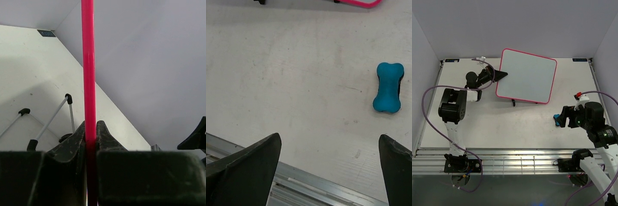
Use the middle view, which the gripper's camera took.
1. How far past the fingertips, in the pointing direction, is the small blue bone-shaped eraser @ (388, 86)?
5.2 in
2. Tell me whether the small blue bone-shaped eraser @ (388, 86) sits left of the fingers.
No
